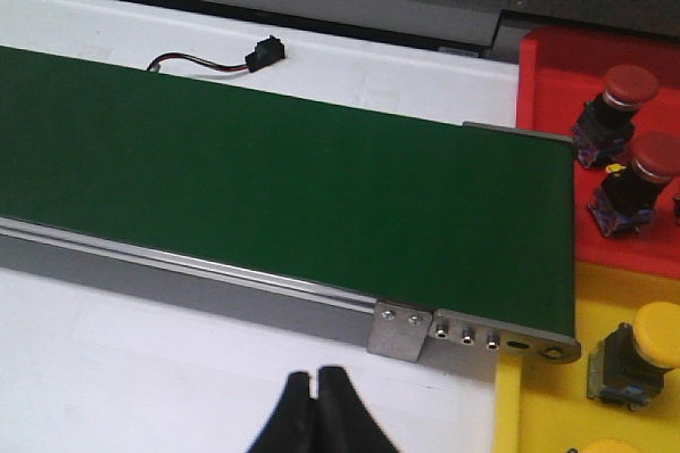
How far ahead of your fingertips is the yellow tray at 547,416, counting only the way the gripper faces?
~198 mm

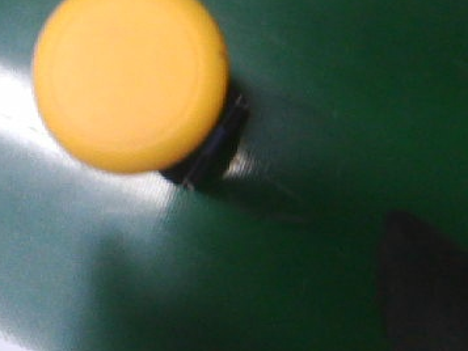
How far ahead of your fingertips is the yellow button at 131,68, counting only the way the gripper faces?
~9 mm

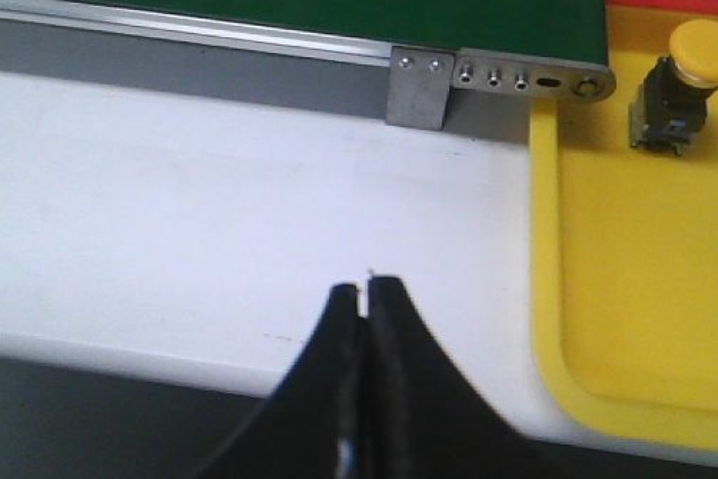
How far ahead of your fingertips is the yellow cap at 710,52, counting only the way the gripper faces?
~243 mm

